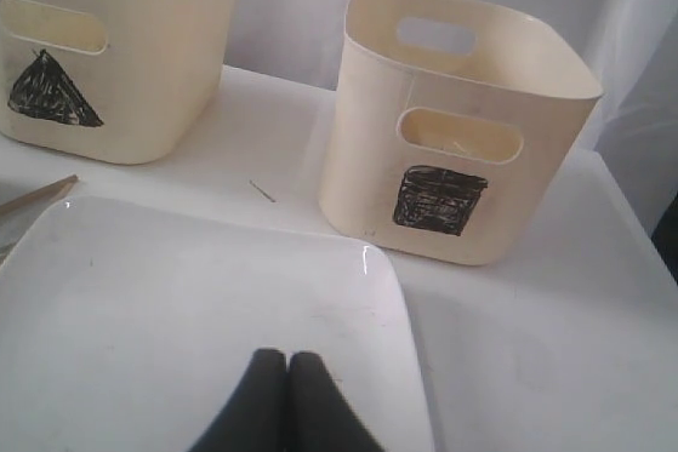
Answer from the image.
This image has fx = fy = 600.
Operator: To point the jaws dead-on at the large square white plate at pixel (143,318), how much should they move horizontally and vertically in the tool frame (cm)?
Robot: left by 6.8 cm / down by 6.9 cm
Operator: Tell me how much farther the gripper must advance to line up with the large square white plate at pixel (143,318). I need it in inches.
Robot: approx. 6.2 in
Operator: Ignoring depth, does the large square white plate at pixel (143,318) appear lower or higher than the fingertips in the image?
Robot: higher
